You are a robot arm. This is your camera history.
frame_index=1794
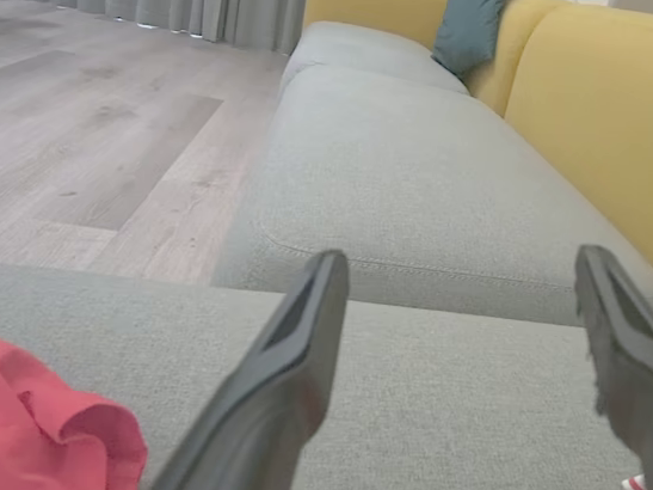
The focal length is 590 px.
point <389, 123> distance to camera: 40.8 in
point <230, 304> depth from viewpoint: 18.3 in
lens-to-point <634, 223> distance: 33.7 in
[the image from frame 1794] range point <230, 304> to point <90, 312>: 3.5 in
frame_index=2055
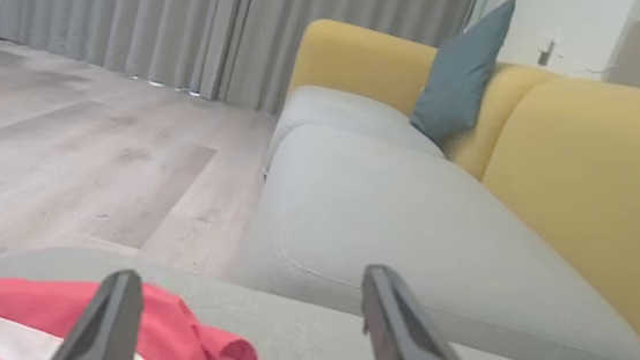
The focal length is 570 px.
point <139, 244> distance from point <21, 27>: 120.1 in
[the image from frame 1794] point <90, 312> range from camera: 16.9 in
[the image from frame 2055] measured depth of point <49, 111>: 92.1 in
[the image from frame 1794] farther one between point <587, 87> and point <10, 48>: point <10, 48>
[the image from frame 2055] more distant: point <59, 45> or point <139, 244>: point <59, 45>
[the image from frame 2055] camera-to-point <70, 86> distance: 115.1 in
